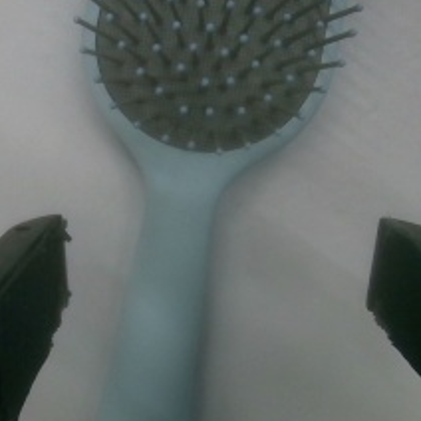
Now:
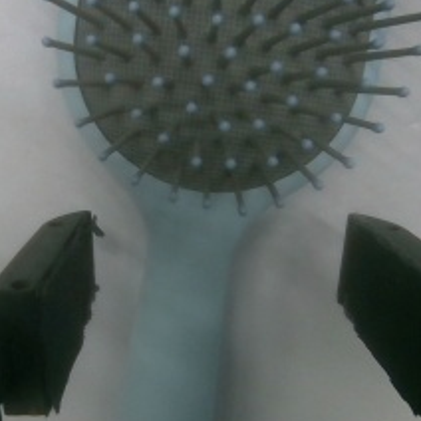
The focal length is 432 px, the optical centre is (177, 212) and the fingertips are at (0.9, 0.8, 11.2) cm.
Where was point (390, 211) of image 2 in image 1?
[356, 186]
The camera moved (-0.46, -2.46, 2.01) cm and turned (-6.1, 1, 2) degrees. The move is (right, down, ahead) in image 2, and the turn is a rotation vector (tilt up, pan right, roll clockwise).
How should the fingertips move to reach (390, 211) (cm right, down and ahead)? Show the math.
In image 1: (356, 186)
Lens distortion: small
With the camera's turn undone = (356, 186) rotated by (6.1, -1, -2) degrees = (348, 134)
Parallax in y = 134 - 211 = -77 px
Pixels from centre = 134 - 212 = -78 px
Depth = (focal length * move down - pixels from centre * move ahead) / parallax = (432 * (-2.46) - (-78) * 2.01) / (-77) = (-1062.72 - (-156.78)) / (-77) = -905.94 / (-77) = 11.8 cm
Right of the camera = (x - centre x) * depth / focal length = (390 - 177) * 11.8 / 432 = 5.8 cm
Down from the camera = (y - centre y) * depth / focal length = (211 - 212) * 11.8 / 432 = 0.0 cm
Offset = (right, down, depth) - fingertips = (5.8, 0.0, 11.8) - (0.9, 0.8, 11.2) = (4.9, -0.8, 0.6) cm
Would the fingertips close on that exact spot? maybe
